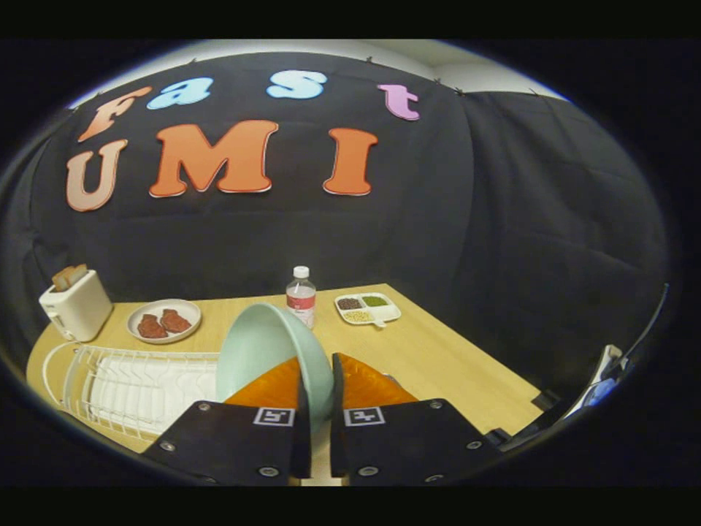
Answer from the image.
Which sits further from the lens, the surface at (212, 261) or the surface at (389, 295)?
I think the surface at (389, 295).

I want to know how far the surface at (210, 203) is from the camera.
The depth is 54.8cm.

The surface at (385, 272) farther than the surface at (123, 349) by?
Depth difference is 55.0cm.

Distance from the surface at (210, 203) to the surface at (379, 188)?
It's about 49.8cm.

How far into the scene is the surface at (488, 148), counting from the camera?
66.2cm.

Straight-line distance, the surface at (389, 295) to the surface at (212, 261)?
Roughly 54.2cm.

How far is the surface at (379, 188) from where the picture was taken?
Looks like 71.3cm.

